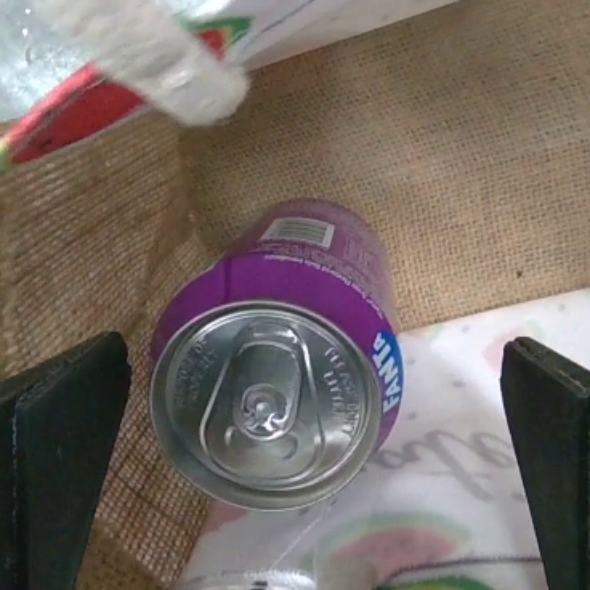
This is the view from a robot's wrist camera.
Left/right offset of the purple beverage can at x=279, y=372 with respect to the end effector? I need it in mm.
left by 11
